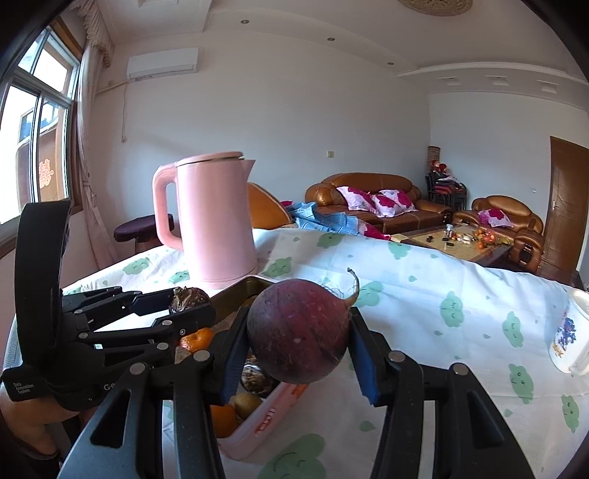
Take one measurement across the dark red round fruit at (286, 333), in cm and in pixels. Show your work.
Physical size ≈ 4.7 cm
Edge pixels: (247, 340), (350, 323)
Apparent size = √((350 − 247)² + (340 − 323)²) = 104 px
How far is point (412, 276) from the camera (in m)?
0.341
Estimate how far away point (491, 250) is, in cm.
134.5
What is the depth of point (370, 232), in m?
1.599
